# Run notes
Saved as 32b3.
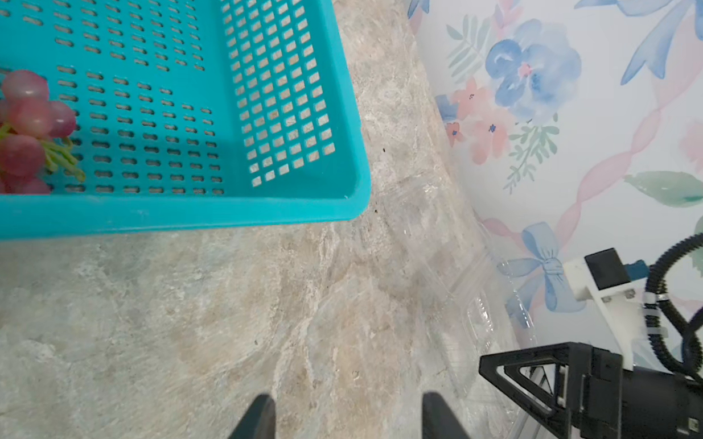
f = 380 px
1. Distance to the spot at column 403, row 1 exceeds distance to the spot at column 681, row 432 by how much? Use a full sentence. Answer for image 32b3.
The difference in camera distance, the spot at column 403, row 1 minus the spot at column 681, row 432, is 0.471 metres.
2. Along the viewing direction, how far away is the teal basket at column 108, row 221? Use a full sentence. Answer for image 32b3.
The range from the camera to the teal basket at column 108, row 221 is 0.135 metres.
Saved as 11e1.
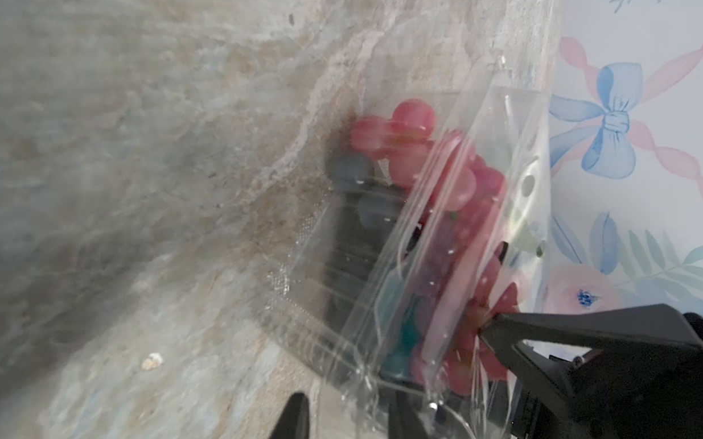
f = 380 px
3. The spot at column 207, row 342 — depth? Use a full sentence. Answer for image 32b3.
Measured from the camera, the spot at column 207, row 342 is 0.258 metres away.
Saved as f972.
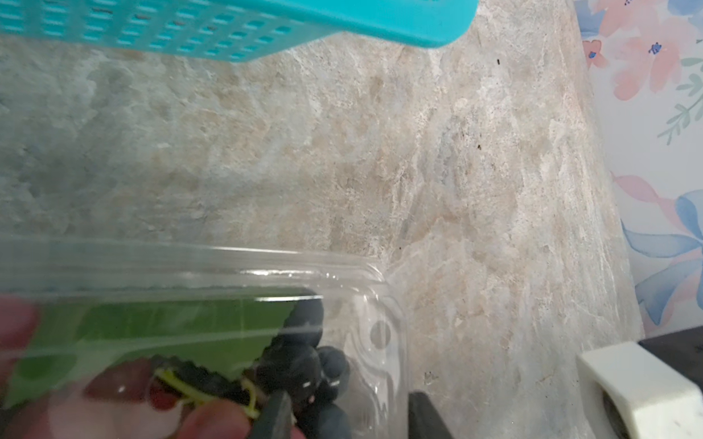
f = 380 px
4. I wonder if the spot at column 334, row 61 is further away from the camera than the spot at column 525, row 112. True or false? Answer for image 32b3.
false
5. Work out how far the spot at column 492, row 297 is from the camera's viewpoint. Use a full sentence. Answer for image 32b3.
The distance from the camera to the spot at column 492, row 297 comes out to 0.599 metres.
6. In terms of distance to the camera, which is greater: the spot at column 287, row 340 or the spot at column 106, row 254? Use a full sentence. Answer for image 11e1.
Depth comparison of the spot at column 287, row 340 and the spot at column 106, row 254: the farther is the spot at column 287, row 340.
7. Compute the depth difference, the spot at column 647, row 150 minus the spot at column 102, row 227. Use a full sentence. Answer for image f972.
The offset in depth of the spot at column 647, row 150 relative to the spot at column 102, row 227 is 0.335 metres.
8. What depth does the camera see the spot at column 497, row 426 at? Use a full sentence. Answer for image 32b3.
The spot at column 497, row 426 appears at a camera distance of 0.508 metres.
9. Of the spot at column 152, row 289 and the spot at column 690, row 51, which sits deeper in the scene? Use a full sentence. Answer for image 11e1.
From the camera's viewpoint, the farther of the spot at column 152, row 289 and the spot at column 690, row 51 is the spot at column 690, row 51.
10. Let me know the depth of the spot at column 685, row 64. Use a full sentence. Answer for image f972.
From the look of it, the spot at column 685, row 64 is 0.437 metres from the camera.
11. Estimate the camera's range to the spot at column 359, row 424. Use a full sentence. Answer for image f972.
The spot at column 359, row 424 appears at a camera distance of 0.207 metres.
